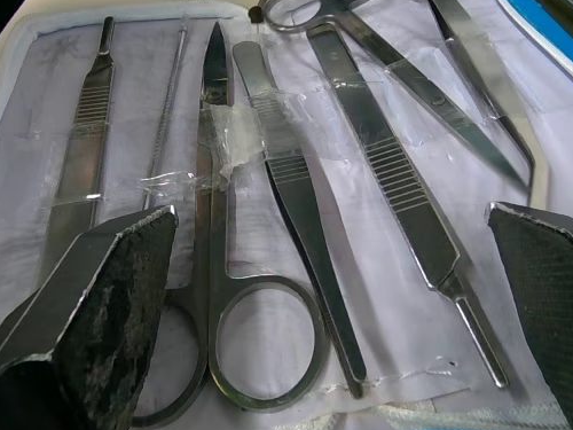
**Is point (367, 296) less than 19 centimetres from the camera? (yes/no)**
Yes.

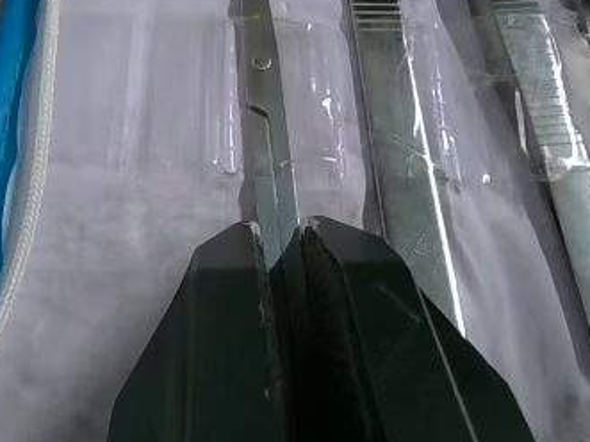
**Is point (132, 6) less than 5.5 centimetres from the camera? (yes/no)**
No.

